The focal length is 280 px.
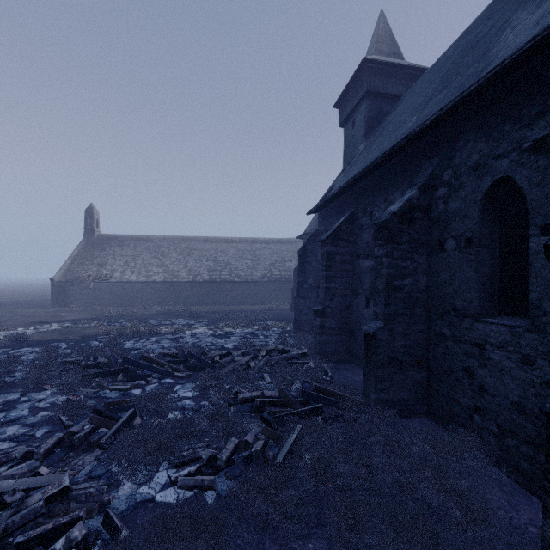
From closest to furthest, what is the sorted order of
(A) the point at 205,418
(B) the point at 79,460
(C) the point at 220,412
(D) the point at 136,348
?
(B) the point at 79,460
(A) the point at 205,418
(C) the point at 220,412
(D) the point at 136,348

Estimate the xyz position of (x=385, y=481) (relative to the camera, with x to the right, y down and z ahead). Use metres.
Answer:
(1.83, 3.43, 4.56)

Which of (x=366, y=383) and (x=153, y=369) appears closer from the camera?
(x=366, y=383)

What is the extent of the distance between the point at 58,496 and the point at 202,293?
29.5m

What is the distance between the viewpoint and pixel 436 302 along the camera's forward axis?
665 centimetres

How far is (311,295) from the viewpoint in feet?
51.9

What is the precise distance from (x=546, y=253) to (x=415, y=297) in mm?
3842

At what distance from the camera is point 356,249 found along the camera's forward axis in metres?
11.0

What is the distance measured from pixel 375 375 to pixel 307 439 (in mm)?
2410

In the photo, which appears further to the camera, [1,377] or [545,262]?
[1,377]

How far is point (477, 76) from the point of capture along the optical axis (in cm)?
565

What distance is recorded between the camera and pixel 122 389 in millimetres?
8352

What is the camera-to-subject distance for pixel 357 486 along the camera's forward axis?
4.31 meters

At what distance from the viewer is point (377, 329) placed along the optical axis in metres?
6.77

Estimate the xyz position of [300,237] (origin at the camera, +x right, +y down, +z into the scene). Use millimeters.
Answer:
(2501, -3687, 27125)

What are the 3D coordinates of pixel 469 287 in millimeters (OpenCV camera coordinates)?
(4045, 259, 5715)

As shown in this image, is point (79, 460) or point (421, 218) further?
point (421, 218)

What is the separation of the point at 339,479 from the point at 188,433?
3.20 m

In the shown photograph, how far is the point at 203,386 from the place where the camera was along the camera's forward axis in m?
8.44

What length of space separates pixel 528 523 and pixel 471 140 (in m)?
6.63

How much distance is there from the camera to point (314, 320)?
1138cm

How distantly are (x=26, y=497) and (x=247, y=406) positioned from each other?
4114mm

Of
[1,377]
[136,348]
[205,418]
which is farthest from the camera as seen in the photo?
[136,348]
